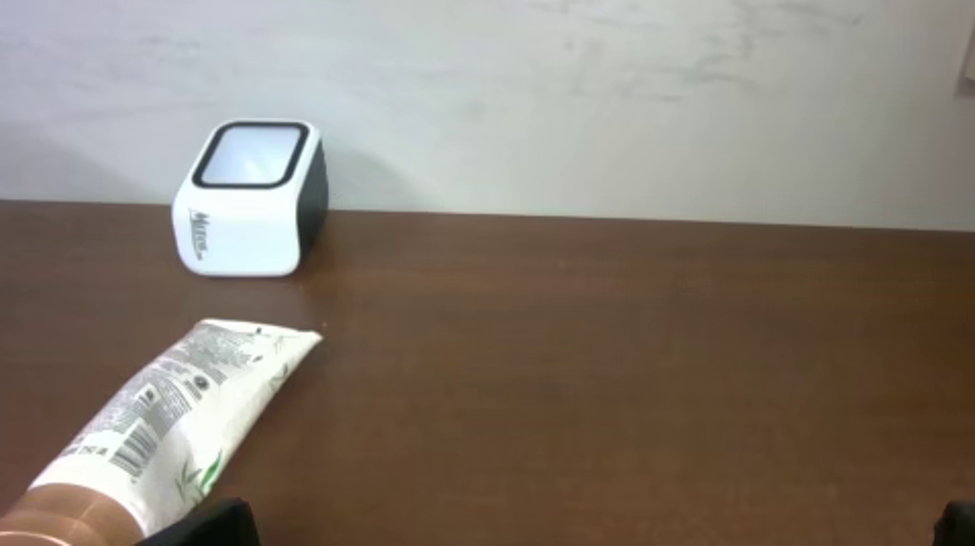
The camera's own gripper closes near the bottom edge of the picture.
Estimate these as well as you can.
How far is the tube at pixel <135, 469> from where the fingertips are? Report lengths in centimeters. 24.6
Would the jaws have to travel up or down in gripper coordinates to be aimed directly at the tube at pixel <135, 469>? down
